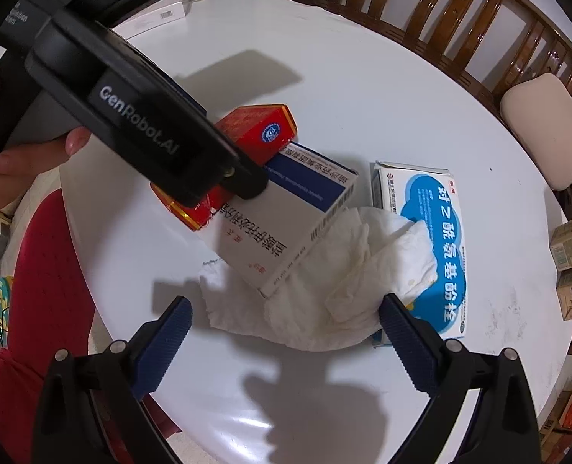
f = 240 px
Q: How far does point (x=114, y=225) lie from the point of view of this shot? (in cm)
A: Its depth is about 15.0 centimeters.
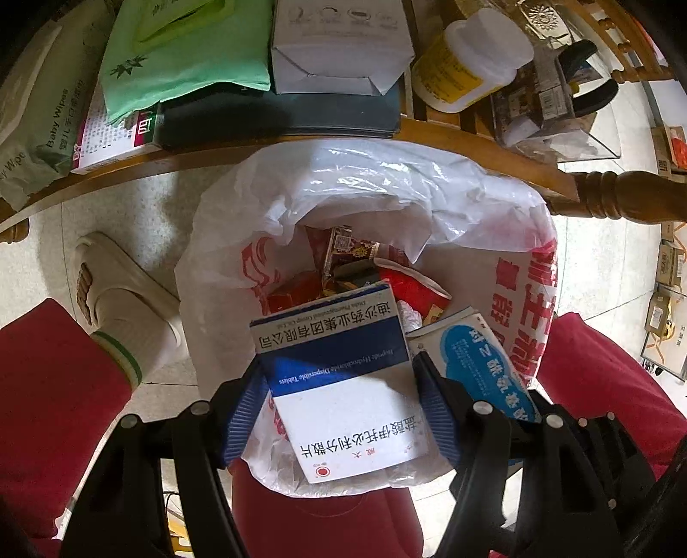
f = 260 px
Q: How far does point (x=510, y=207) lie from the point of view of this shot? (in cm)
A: Its depth is about 13.0 centimeters.
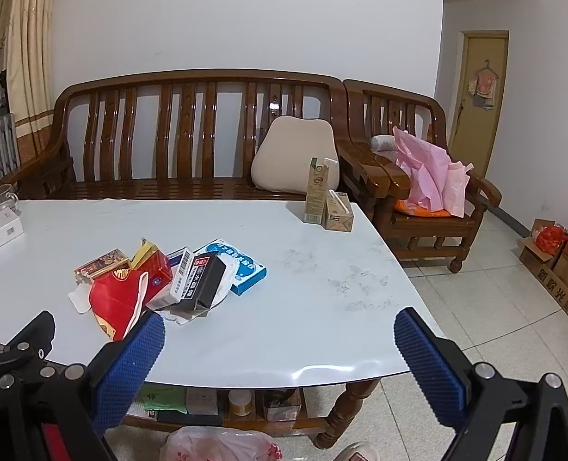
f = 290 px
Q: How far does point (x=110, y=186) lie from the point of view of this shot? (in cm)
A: Its depth is about 130.2 centimeters.
